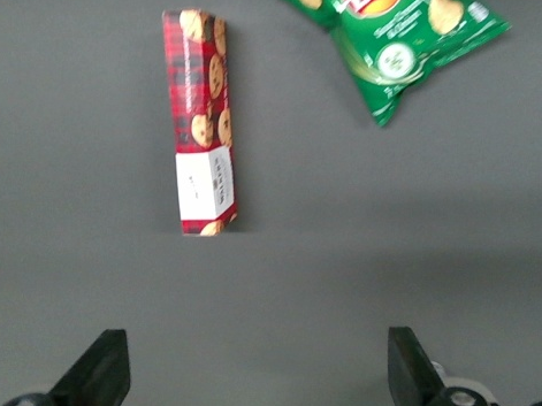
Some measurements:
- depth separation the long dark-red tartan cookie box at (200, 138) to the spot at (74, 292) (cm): 16.5
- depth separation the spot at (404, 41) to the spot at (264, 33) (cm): 8.3
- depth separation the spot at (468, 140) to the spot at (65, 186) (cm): 8.5
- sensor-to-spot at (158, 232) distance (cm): 59.2
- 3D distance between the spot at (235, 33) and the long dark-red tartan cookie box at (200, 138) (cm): 14.5
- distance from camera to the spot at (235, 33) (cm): 51.9
